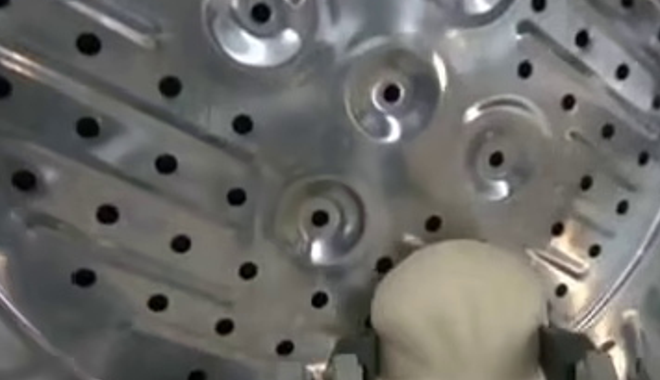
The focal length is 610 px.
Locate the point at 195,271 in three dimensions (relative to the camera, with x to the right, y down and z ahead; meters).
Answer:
(-0.046, 0.029, 0.224)

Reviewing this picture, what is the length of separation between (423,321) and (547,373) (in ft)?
0.16

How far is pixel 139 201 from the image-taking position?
0.698 feet

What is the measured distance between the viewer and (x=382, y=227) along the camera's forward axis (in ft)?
0.76

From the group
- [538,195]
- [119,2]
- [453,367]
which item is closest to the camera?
[119,2]

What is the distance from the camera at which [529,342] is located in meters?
0.21

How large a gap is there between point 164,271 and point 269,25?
0.09 metres

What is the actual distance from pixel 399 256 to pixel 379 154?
0.137ft

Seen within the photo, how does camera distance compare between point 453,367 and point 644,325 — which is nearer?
point 453,367

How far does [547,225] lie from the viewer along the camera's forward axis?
9.66 inches

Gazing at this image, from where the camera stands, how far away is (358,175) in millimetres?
225

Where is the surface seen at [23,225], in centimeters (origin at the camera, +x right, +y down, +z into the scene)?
(-9.2, 1.1, 20.4)

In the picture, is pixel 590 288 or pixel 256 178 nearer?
pixel 256 178

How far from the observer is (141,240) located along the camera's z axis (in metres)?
0.22

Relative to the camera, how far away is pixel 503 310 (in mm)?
217

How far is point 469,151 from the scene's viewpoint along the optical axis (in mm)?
230

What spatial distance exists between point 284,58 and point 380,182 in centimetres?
5.6
